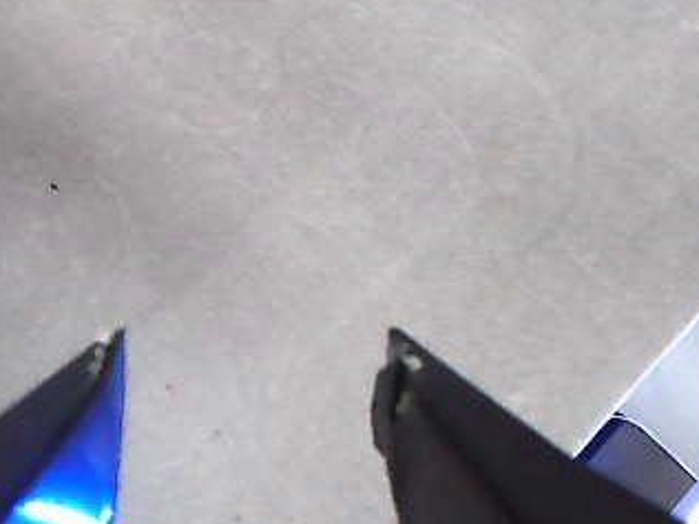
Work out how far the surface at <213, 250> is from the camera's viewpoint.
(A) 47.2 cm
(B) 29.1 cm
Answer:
(A) 47.2 cm
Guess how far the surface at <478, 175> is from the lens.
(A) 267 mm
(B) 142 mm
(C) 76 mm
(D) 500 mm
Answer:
(D) 500 mm
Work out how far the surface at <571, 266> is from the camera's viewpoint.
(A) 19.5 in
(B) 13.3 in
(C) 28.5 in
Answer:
(A) 19.5 in
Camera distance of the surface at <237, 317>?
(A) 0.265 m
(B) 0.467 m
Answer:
(B) 0.467 m
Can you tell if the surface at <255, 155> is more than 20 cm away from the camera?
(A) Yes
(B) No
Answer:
(A) Yes
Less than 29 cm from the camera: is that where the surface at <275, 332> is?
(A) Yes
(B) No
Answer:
(B) No
